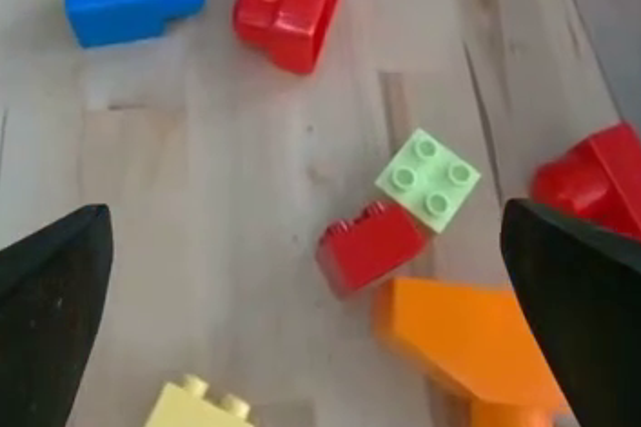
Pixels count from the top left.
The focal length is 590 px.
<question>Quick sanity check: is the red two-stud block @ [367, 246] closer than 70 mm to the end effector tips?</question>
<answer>No</answer>
